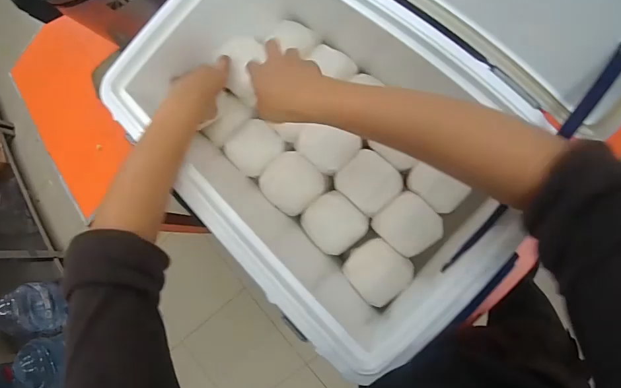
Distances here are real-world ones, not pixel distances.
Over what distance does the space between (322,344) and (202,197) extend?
0.653 ft

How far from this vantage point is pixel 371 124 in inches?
12.76

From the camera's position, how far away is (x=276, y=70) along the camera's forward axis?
38.9 cm

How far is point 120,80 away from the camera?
0.478 m

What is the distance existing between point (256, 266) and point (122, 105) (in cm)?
27.5

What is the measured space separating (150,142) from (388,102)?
22.8 cm

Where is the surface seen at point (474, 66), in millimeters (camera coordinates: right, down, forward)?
(169, -127, 374)

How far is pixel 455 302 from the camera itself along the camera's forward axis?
1.165ft

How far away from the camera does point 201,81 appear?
0.455m

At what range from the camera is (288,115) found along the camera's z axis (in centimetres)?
37.3

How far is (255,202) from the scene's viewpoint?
602mm

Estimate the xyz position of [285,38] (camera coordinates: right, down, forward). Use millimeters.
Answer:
(-35, -247, 611)

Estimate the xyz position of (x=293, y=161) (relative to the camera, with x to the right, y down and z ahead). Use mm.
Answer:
(-24, -46, 574)

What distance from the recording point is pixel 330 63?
22.79 inches

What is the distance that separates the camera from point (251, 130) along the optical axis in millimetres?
613
